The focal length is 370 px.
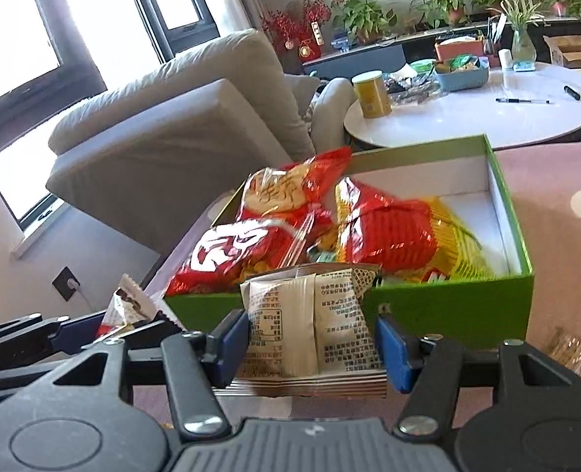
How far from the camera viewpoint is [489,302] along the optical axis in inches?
7.47

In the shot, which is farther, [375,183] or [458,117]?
[458,117]

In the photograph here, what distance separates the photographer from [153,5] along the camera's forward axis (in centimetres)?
162.0

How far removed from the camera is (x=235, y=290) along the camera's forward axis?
0.27 m

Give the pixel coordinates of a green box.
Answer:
[456, 313]

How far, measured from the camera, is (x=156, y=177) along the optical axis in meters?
0.69

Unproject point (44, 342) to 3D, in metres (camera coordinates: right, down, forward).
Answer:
(-0.147, 0.063, 0.174)

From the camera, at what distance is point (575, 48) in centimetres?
149.9

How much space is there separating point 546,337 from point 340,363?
180mm

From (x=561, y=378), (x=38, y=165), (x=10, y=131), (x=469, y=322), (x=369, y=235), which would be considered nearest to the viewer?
(x=561, y=378)

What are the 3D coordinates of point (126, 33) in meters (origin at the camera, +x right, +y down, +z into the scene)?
(-0.857, -1.027, 1.535)

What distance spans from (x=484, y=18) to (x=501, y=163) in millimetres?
2215

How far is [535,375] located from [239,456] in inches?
2.75

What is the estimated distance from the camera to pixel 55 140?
0.73 meters

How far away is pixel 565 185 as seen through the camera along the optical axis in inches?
12.00

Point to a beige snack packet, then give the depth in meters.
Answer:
[308, 327], 0.130 meters

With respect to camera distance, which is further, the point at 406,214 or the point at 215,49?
the point at 215,49

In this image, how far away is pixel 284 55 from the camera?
2302 mm

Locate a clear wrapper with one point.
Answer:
(576, 354)

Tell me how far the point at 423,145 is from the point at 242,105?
345 millimetres
